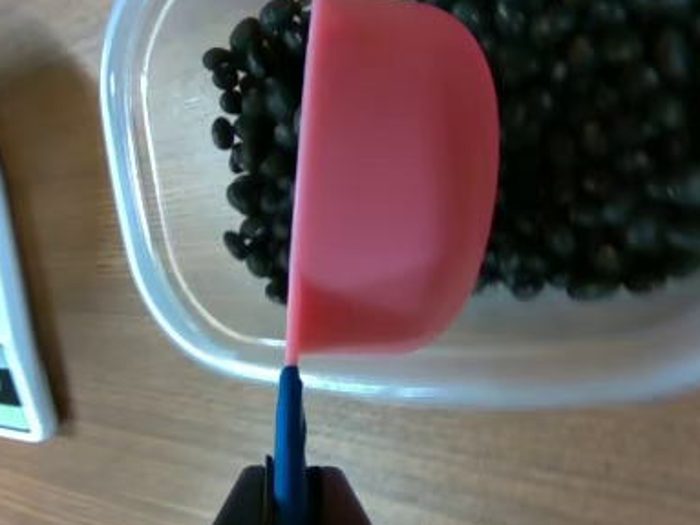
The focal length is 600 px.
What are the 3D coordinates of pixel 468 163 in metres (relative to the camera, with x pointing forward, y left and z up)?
(0.107, -0.020, 0.017)

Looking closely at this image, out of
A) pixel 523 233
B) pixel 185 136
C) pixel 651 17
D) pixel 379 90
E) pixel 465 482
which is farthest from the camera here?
pixel 185 136

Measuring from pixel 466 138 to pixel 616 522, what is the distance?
0.144 m

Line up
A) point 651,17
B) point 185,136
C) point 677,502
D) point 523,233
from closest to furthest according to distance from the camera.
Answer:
1. point 651,17
2. point 523,233
3. point 677,502
4. point 185,136

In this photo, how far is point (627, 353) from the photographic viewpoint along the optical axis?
0.112m

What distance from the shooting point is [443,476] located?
21.5cm

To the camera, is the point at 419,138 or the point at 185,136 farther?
the point at 185,136

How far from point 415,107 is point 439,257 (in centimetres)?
2.6

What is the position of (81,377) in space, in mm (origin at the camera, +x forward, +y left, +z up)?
(312, 148, -64)

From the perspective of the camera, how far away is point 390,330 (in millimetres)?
107

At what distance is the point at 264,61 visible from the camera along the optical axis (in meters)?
0.173

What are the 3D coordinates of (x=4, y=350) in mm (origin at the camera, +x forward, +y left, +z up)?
(309, 191, -48)

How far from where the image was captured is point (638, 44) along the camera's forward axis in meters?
0.128

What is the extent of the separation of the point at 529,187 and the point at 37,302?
28.1cm

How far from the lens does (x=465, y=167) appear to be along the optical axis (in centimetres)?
10.6

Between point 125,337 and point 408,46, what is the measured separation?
0.233 meters

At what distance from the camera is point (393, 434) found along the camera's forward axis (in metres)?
0.222

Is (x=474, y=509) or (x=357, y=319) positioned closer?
(x=357, y=319)

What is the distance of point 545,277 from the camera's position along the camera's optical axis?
152 millimetres

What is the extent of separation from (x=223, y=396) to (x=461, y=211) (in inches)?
7.31

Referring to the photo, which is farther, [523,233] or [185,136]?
[185,136]

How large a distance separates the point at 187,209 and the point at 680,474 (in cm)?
20.1

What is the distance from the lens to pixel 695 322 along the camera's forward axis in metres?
0.107
